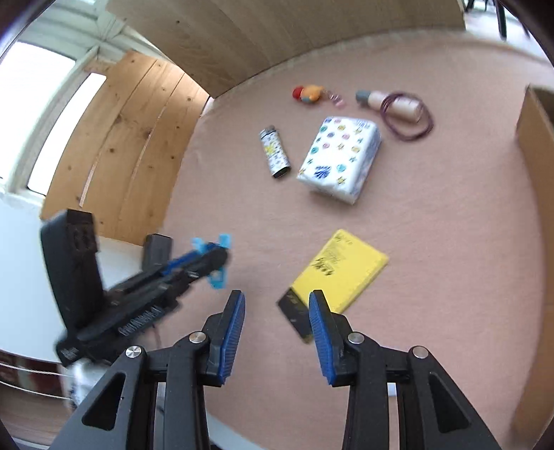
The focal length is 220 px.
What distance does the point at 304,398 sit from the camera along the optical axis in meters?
0.14

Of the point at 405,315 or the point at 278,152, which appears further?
the point at 278,152

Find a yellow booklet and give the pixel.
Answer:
(340,270)

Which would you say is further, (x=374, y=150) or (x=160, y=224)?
(x=160, y=224)

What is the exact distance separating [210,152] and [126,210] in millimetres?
193

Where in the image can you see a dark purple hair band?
(407, 116)

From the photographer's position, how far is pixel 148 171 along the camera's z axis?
370 mm

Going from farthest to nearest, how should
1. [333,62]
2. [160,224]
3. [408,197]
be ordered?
[160,224] → [333,62] → [408,197]

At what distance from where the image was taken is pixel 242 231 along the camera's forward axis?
0.24 metres

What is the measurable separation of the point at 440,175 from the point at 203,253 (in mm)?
203

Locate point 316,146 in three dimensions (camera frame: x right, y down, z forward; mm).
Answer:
(35, -69, 182)

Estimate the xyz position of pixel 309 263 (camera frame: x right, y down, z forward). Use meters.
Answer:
(0.028, 0.033, 0.185)

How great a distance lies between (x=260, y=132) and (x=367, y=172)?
0.566ft

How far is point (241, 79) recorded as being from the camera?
0.38 metres

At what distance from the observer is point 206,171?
1.103ft

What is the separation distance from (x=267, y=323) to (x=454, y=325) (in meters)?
0.16

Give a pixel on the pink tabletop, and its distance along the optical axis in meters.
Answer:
[452,207], 0.126 meters

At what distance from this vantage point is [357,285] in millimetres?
154

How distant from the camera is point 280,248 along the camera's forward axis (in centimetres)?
20.8

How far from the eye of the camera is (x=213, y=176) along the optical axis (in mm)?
316
